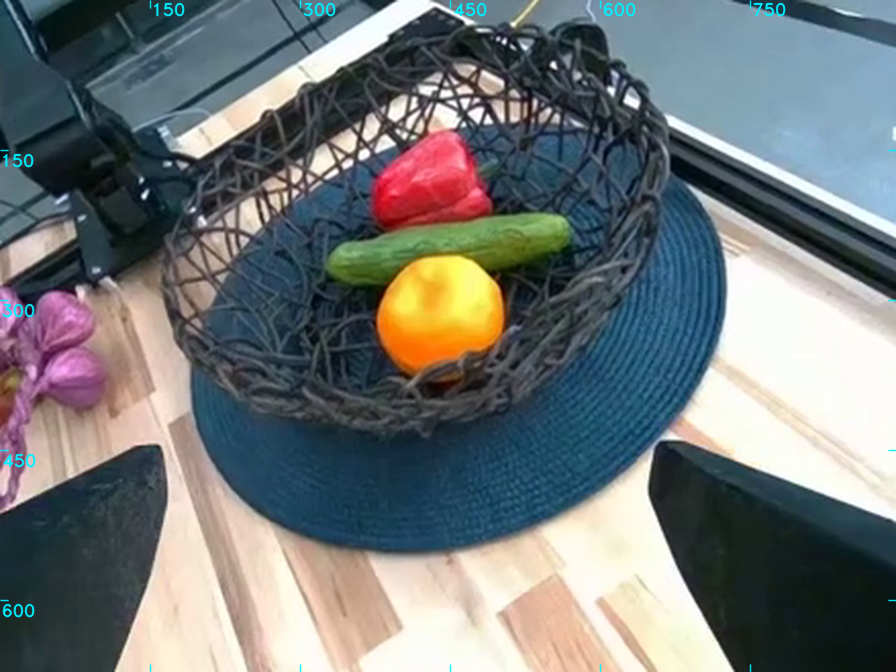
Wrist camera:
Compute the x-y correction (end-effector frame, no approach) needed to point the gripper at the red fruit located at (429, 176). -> Approximately 3.9 cm right and 1.0 cm up.
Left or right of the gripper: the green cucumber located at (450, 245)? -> Should be right.
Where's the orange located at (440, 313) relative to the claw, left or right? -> Right, I think.
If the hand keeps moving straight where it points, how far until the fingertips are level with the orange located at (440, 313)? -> 26.6 cm in the pointing direction.
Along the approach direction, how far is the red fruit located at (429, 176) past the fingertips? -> Roughly 37.1 cm ahead of the tips.
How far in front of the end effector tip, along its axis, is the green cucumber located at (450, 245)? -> 33.6 cm more.
